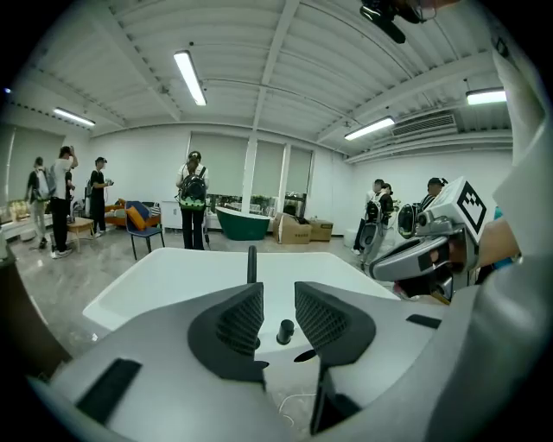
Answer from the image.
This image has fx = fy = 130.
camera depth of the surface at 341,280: 0.89m
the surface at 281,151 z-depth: 3.22m
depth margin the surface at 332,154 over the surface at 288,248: 0.89m
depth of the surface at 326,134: 2.66m
